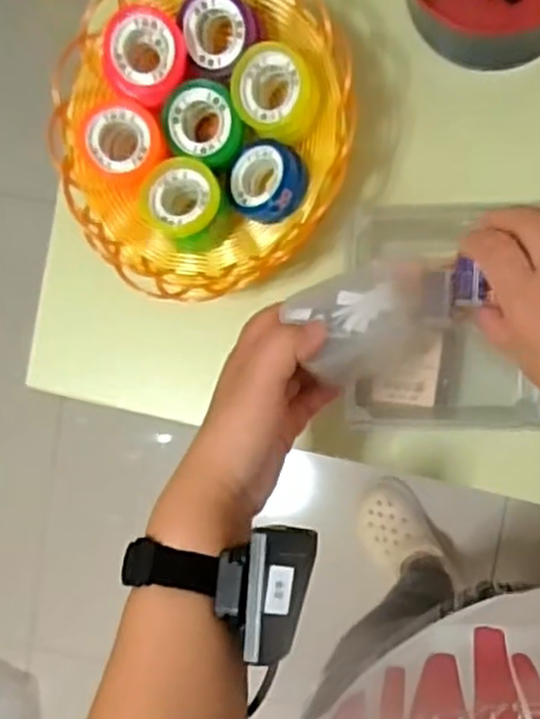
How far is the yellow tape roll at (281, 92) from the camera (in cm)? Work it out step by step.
Endpoints: (276, 41), (276, 140)
Physical size ≈ 6.2 cm
Size in the image = 140 − 41 = 99 px
Focal length ≈ 750 px
Distance from the camera = focal length × physical size ÷ size in the image = 750 × 6.2 ÷ 99 = 47.0 cm
